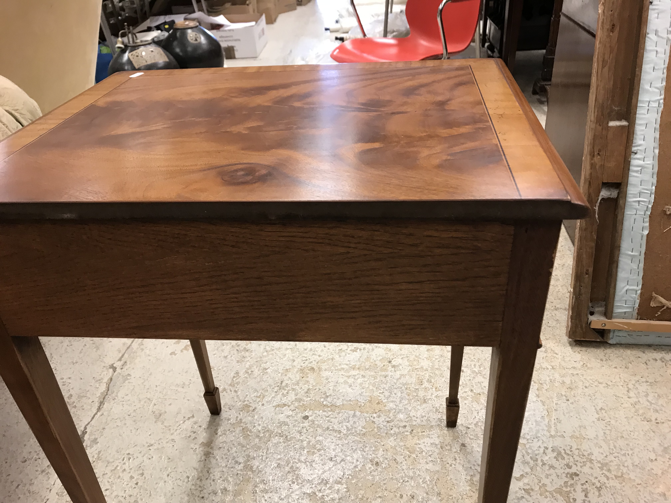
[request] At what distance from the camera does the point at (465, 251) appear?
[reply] 110 centimetres
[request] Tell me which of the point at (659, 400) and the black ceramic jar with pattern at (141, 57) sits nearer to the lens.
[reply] The point at (659, 400)
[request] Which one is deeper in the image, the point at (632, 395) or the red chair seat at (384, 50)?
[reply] The red chair seat at (384, 50)
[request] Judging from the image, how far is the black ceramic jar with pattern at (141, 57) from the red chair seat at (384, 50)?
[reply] 109 centimetres
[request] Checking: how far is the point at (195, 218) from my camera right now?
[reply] 111 centimetres
